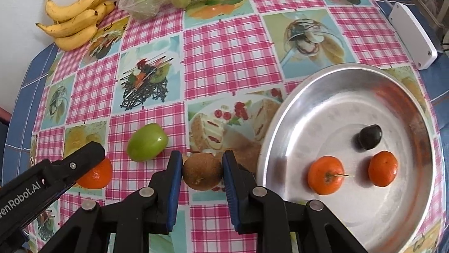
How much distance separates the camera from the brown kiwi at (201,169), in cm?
11.2cm
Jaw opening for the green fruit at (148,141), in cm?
3.6cm
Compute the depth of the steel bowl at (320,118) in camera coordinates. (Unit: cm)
17.9cm
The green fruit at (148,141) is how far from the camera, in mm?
200mm
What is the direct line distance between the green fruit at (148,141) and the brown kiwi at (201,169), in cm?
10.5cm
